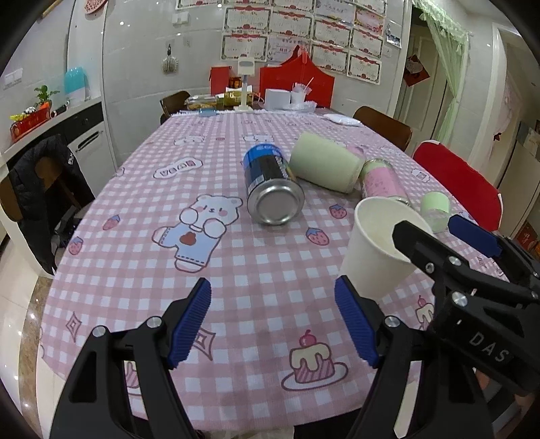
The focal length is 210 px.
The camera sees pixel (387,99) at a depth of 120.1 centimetres.
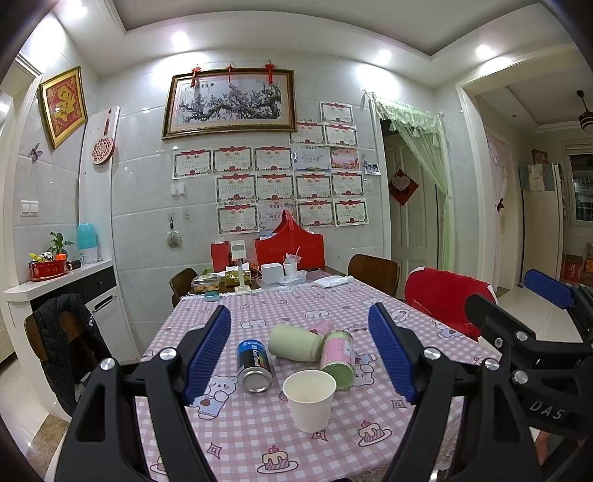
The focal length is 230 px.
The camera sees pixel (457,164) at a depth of 181.9 centimetres.
